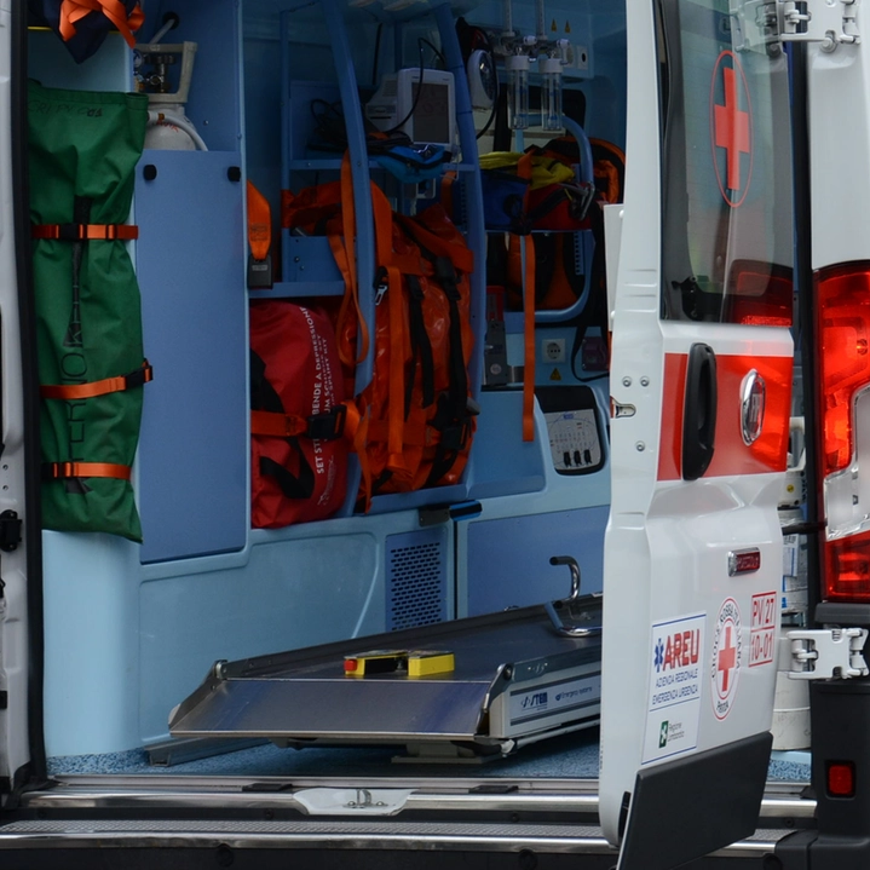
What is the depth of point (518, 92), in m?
13.742
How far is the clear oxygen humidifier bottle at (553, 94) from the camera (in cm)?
1383.6
